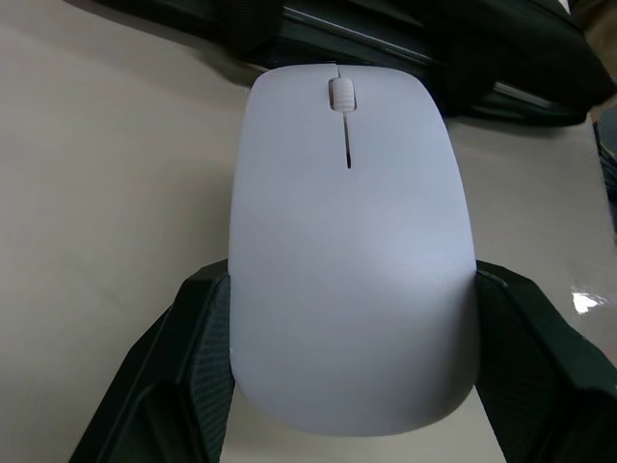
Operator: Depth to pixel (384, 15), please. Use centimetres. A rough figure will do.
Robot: 22
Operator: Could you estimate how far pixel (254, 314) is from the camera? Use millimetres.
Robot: 80
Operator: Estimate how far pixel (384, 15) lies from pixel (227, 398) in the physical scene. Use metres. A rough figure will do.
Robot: 0.22
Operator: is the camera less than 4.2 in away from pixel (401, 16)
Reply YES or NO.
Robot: NO
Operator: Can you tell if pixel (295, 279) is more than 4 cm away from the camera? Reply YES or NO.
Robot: YES
